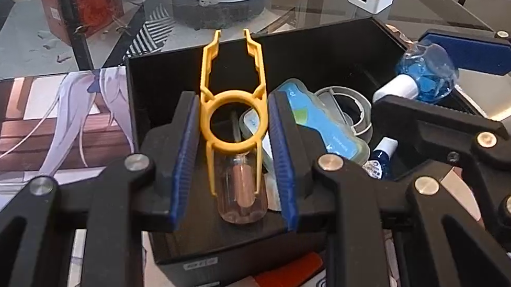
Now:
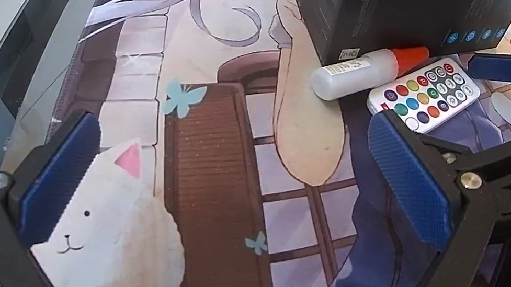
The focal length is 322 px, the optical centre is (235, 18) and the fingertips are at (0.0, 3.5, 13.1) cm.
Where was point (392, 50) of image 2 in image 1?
[257, 278]
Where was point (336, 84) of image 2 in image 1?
out of view
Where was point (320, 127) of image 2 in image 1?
out of view
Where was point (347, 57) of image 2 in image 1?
out of view
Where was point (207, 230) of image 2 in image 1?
out of view
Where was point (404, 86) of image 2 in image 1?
out of view
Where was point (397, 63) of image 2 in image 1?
out of view
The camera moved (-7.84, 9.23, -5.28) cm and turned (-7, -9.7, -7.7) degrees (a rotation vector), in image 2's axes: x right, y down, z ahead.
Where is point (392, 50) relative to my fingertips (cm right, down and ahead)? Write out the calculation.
Same point in image 1: (257, 278)
Lens distortion: too large to triangulate
Depth: about 17.7 cm
Right of the camera: about 9.4 cm
Down from the camera: about 1.9 cm
From the fingertips = (right, down, depth) - fingertips = (9.4, 1.9, 17.7) - (0.0, 3.5, 13.1) = (9.4, -1.6, 4.6) cm
Would closing now pinch that exact spot? no
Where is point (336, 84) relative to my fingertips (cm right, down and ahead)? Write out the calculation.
Same point in image 1: out of view, so can't triangulate
Depth: about 16.2 cm
Right of the camera: about 5.3 cm
Down from the camera: about 3.5 cm
From the fingertips = (right, down, depth) - fingertips = (5.3, 3.5, 16.2) - (0.0, 3.5, 13.1) = (5.3, 0.0, 3.1) cm
Would closing now pinch that exact spot? no
